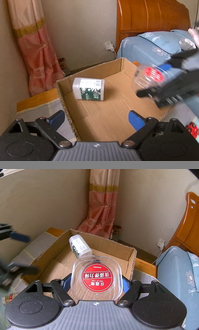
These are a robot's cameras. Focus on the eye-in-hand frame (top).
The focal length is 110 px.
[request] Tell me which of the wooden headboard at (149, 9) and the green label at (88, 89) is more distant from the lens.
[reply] The wooden headboard, it's more distant.
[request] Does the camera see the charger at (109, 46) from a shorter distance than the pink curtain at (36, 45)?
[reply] no
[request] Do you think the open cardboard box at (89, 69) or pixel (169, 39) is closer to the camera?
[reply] The open cardboard box at (89, 69).
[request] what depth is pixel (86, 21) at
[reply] It's roughly 97.2 centimeters from the lens.
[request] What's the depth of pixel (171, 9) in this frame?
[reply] Around 107.2 centimeters.
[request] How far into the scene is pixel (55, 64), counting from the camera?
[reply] I'd say 84.9 centimeters.
